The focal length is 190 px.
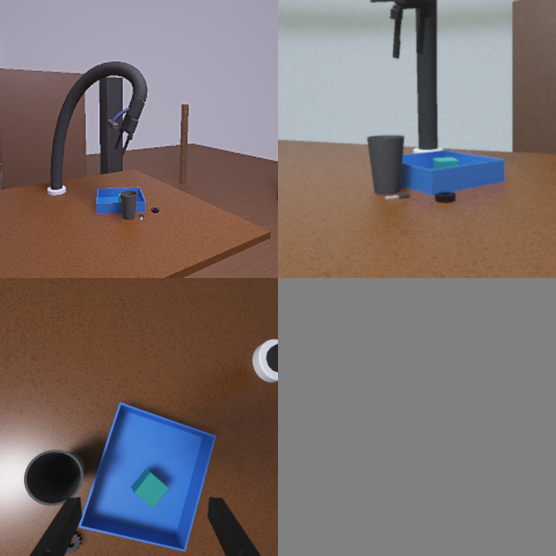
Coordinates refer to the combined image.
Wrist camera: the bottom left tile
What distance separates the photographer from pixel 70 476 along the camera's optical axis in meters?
0.327

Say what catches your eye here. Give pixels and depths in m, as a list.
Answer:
- cube [149, 488]: 0.306 m
- tray [163, 458]: 0.359 m
- gear [76, 544]: 0.308 m
- cup [54, 476]: 0.305 m

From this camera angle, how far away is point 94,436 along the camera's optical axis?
1.136ft

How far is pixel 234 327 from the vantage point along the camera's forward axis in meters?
0.425

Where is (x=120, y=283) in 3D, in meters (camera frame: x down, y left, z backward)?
(-0.255, 0.036, -0.391)

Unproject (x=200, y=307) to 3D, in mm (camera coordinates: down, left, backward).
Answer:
(-228, -130, -416)

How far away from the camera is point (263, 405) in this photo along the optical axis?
16.34 inches

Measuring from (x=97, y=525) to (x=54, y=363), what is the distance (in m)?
0.287

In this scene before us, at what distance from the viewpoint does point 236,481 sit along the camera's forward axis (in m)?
0.383

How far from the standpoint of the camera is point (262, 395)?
0.417 m

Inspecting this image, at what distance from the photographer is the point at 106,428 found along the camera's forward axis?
35.2 centimetres

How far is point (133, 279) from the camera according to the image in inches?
15.64

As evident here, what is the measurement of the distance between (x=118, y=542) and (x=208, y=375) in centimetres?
36.7

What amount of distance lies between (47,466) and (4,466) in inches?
3.52
